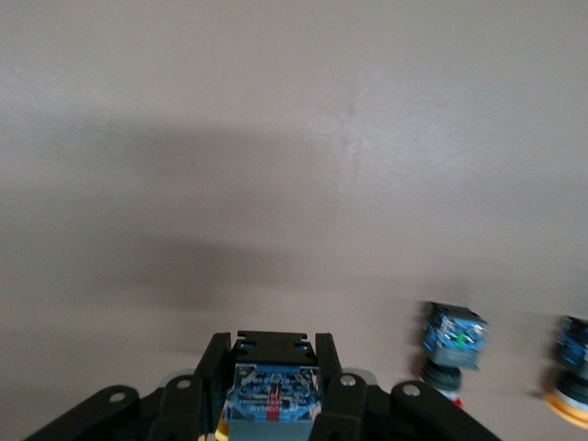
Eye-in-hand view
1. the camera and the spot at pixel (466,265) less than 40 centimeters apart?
yes
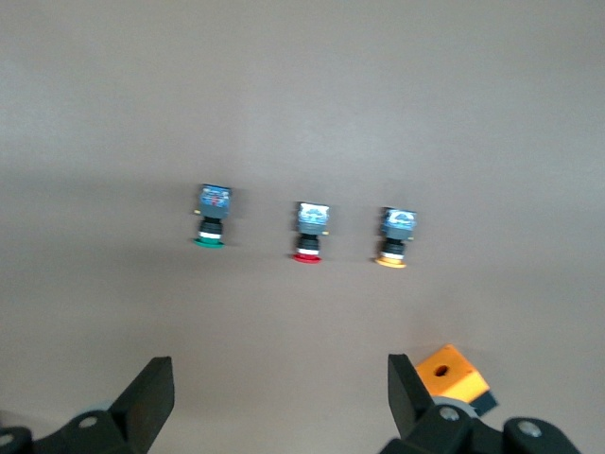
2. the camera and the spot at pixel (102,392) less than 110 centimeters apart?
yes
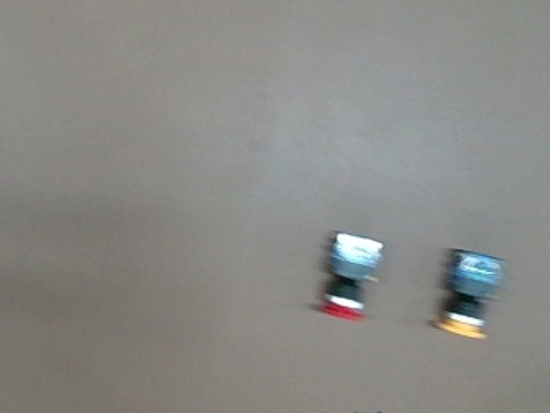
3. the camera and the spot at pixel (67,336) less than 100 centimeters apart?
yes
